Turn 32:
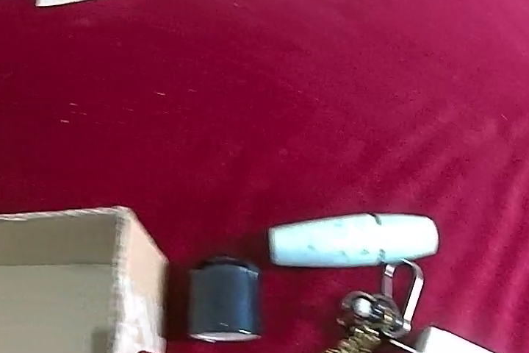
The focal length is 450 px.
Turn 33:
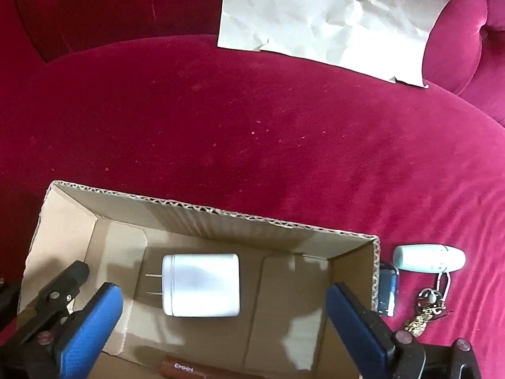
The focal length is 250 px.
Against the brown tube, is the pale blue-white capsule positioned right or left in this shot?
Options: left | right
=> right
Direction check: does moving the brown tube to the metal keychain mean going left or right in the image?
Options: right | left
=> right
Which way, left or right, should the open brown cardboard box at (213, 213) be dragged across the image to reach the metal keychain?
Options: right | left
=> right
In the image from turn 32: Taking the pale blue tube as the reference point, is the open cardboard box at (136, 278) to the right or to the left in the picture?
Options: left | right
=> left
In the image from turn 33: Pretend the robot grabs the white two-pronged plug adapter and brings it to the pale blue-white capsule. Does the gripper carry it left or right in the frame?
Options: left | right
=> right
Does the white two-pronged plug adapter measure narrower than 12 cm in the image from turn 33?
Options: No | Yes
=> Yes
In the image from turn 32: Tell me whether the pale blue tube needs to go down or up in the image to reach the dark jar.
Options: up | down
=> down
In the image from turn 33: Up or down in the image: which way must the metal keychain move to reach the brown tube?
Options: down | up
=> down
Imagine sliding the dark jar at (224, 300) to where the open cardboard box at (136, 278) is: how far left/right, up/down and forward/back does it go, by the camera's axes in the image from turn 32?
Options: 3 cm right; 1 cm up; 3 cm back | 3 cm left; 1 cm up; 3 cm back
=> 3 cm left; 1 cm up; 3 cm back
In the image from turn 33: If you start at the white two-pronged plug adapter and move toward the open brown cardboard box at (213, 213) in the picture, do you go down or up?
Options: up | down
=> up
